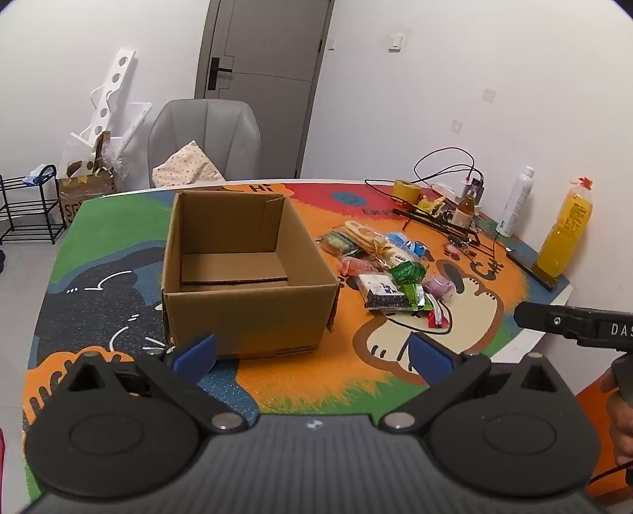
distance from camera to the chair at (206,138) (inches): 44.4
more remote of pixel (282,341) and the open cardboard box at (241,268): open cardboard box at (241,268)
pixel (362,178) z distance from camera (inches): 64.6
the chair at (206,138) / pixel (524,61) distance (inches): 51.7
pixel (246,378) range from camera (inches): 11.0
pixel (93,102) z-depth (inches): 49.3
